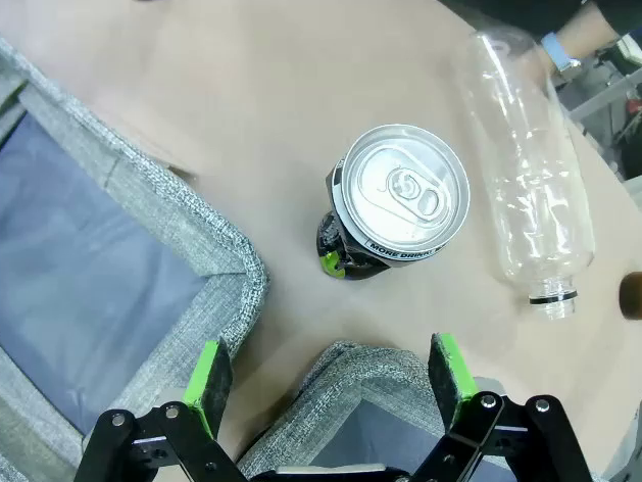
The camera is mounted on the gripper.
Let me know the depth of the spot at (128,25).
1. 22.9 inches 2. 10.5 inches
2.

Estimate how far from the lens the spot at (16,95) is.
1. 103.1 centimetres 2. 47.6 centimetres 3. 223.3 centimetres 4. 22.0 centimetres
4.

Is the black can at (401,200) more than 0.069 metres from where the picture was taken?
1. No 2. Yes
2.

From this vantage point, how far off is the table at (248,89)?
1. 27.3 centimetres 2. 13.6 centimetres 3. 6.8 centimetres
1.

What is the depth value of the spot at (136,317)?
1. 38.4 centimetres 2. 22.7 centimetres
2.

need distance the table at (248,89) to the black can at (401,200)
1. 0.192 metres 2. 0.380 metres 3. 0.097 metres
1.

